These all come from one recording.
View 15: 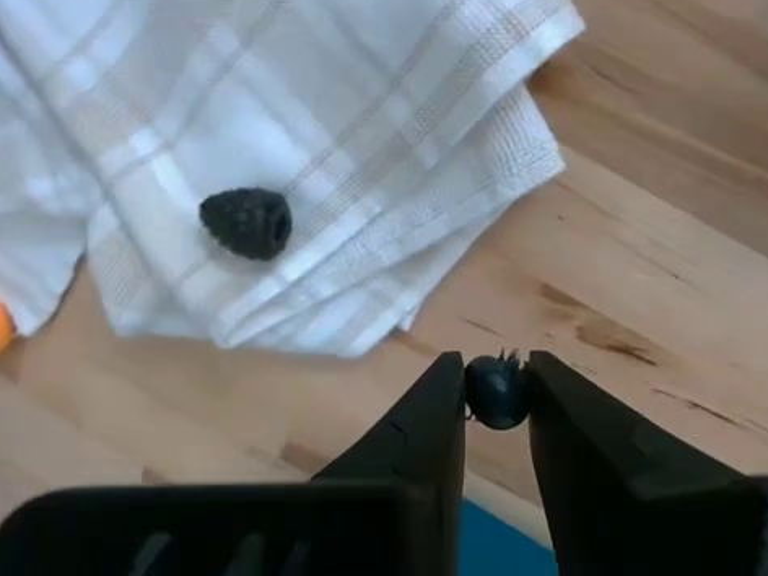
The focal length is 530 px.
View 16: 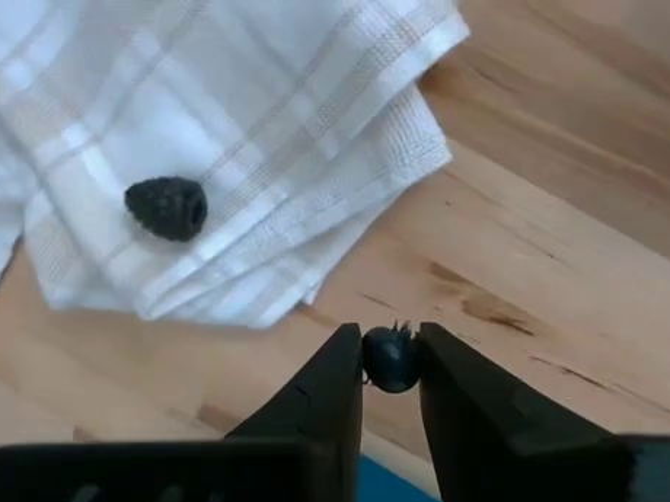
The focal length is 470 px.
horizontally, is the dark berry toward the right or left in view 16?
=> left
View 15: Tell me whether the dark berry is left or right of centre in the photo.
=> left
